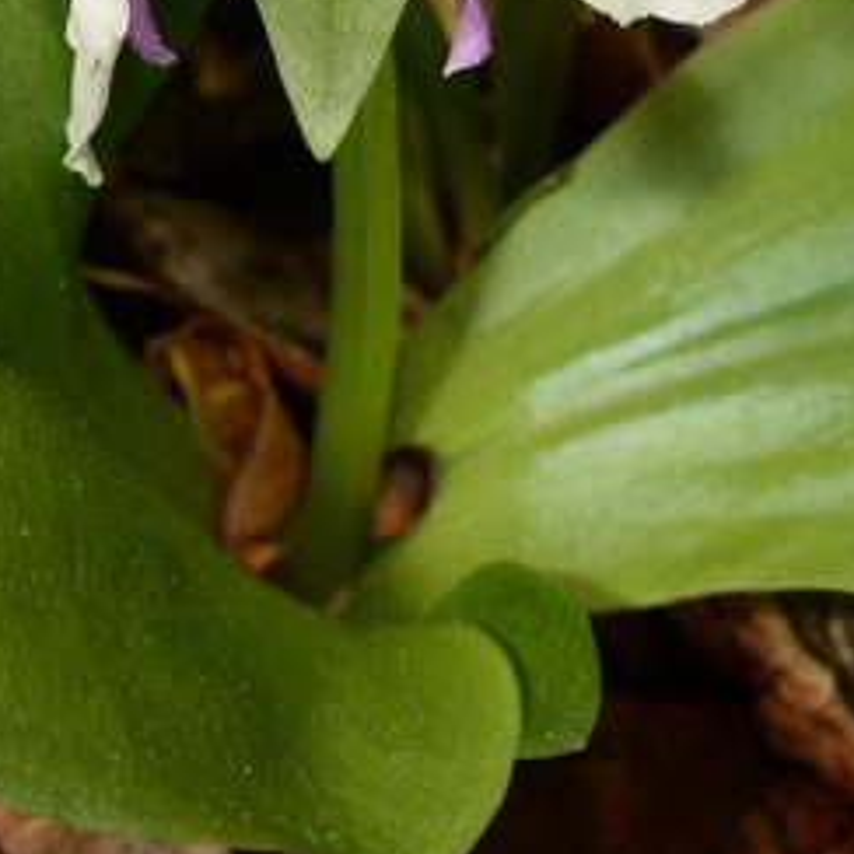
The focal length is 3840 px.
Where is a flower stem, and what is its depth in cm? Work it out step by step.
Pixel: (355, 351)
Edge pixels: (320, 603), (390, 57)
Span in the image = sqrt((390 - 320)^2 + (603 - 57)^2) = 550 px
True span ≈ 5.4 cm
Depth = focal length * true span / span in the image = 3840 * 5.4 / 550 = 37.7 cm
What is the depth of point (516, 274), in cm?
39.7
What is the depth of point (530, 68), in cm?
42.4
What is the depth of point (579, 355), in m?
0.391
